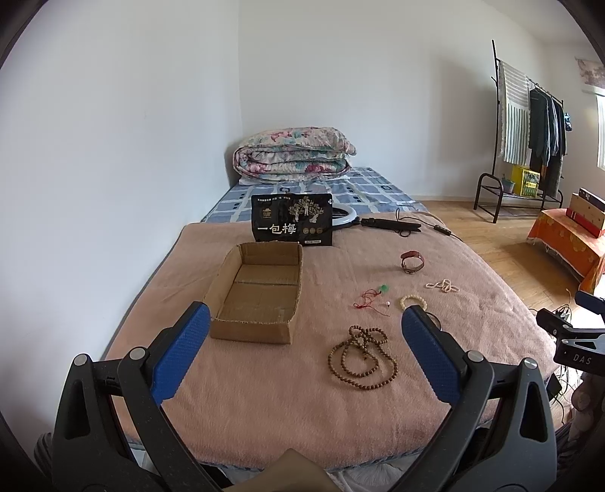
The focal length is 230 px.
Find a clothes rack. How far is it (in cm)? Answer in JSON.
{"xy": [496, 190], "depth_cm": 154.9}
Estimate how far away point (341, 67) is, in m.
1.470
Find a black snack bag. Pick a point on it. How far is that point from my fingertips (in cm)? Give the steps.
Where the fingertips would meet: pixel (302, 299), depth: about 13.1 cm
Black snack bag: pixel (293, 217), depth: about 66.9 cm
Forward = object depth - fingertip depth = 66.9 - 13.1 = 53.8 cm
Right of the fingertips: about -2.9 cm
Down from the fingertips: about -9.5 cm
Straight-line distance = sqrt(forward^2 + right^2 + down^2) = sqrt(53.8^2 + (-2.9)^2 + (-9.5)^2) = 54.7 cm
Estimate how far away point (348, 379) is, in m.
0.312
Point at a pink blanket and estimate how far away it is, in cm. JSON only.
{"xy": [244, 404], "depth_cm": 27.6}
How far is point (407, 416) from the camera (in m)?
0.237
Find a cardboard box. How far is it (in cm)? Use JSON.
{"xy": [253, 294], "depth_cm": 49.5}
